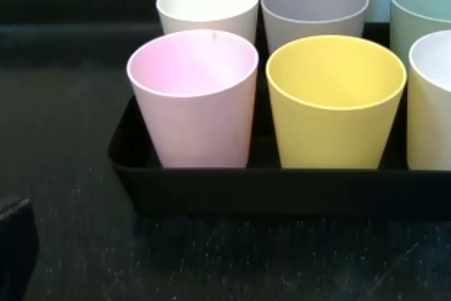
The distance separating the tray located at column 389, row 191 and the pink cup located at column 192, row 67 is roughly fourteen centimetres.
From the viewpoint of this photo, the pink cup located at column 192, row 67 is thirty-one centimetres away.
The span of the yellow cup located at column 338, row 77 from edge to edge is seven centimetres.
